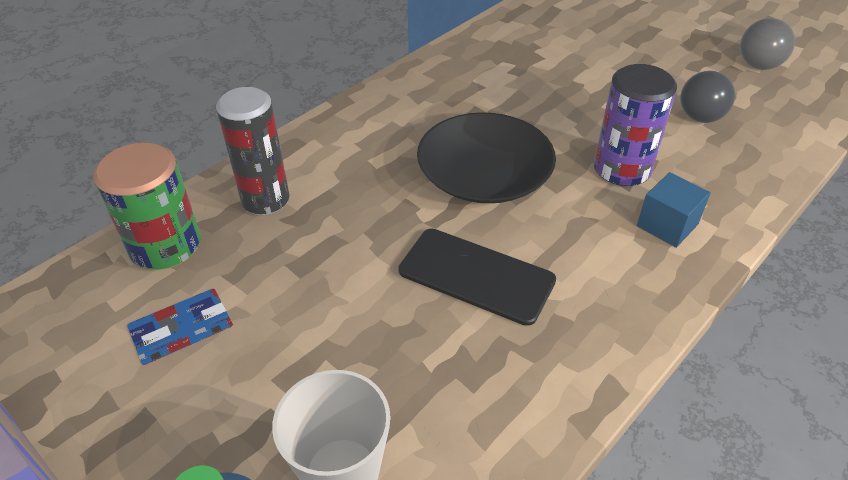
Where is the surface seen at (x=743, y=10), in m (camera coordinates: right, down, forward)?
(0.486, -0.349, 1.069)

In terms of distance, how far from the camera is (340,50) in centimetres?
274.0

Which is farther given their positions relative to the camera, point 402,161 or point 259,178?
point 402,161

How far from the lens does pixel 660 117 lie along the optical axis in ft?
2.377

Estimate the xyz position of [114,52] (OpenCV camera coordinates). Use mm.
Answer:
(-1207, -731, 2738)

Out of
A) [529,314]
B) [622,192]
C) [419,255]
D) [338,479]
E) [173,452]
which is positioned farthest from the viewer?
[622,192]

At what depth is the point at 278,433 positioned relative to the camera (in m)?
0.496

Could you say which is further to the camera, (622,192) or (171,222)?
(622,192)

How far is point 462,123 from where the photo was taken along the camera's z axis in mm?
837

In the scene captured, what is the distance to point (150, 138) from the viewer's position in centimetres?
236.2

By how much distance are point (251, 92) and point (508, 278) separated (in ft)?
1.024

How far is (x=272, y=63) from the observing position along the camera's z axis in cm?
267.8

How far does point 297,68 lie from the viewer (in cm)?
265.3

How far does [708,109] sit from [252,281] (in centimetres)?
56.3

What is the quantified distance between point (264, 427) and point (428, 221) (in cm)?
28.1

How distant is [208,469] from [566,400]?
12.55 inches

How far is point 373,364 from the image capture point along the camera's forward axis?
0.630 metres
